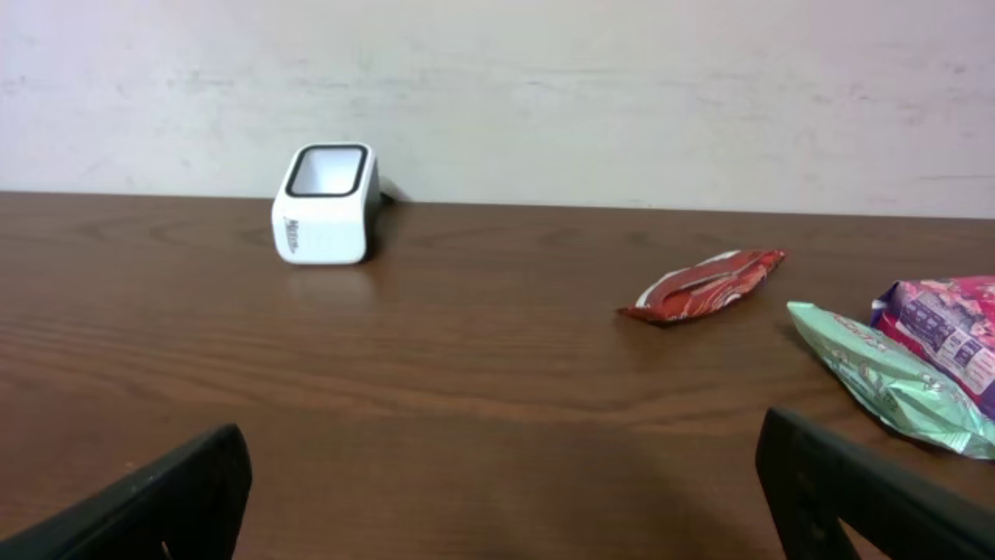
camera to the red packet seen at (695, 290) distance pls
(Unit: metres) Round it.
0.40 m.
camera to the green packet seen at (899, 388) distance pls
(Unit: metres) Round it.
0.28 m.
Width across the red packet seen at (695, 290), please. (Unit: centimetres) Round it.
I'd put it at 4 cm.
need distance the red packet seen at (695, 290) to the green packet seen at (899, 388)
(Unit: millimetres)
That's roughly 149 mm.
